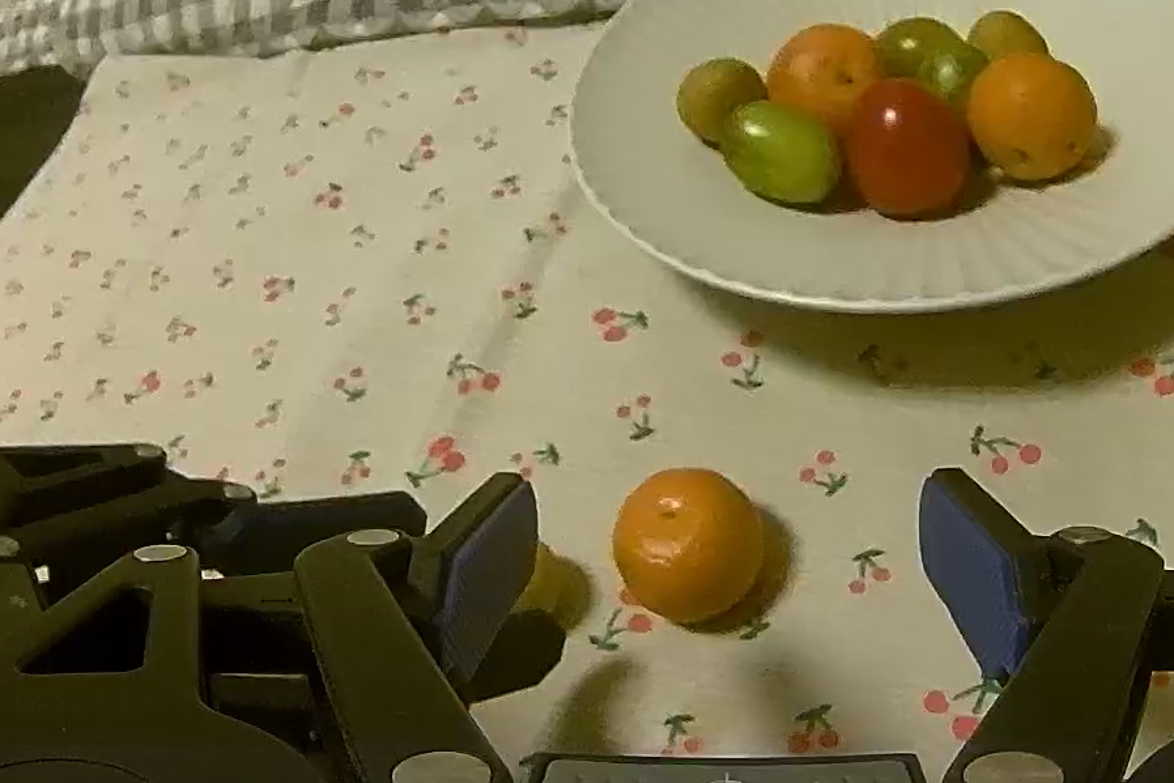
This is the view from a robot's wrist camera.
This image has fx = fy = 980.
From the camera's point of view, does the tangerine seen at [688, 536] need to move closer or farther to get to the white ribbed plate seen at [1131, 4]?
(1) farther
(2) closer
1

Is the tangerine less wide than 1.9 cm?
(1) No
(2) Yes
1

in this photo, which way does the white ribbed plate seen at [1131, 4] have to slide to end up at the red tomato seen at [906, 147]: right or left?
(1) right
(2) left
2

